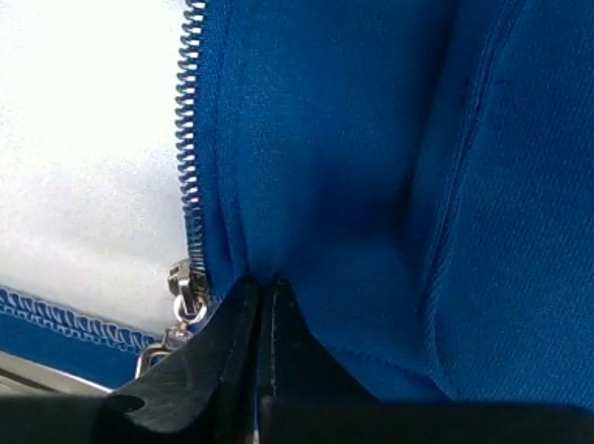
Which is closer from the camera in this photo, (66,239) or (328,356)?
(328,356)

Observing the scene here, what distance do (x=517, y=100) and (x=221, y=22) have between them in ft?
0.199

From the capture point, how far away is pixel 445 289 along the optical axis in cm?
14.3

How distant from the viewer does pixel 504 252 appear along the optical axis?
13.7 cm

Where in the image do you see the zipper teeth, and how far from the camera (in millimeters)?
(192,50), 125 millimeters

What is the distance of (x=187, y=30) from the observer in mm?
123

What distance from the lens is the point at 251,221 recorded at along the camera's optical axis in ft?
0.450

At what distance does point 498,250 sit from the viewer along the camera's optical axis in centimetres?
13.7

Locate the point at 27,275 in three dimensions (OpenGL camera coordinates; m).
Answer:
(-0.068, -0.014, -0.153)

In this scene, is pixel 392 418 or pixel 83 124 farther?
pixel 83 124

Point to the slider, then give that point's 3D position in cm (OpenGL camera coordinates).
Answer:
(185, 291), at (-2.7, -1.7, -14.9)

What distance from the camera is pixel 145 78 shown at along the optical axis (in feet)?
0.422

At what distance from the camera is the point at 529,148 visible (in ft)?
0.416

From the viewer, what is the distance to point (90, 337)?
0.163 m

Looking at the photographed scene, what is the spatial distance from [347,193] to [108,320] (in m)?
0.073

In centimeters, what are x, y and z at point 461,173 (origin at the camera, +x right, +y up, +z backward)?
(3.5, 1.0, -13.0)

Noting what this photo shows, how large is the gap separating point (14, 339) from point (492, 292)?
0.124 meters

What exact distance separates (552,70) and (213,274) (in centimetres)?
8.6

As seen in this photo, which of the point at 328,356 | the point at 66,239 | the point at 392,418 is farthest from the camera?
the point at 66,239
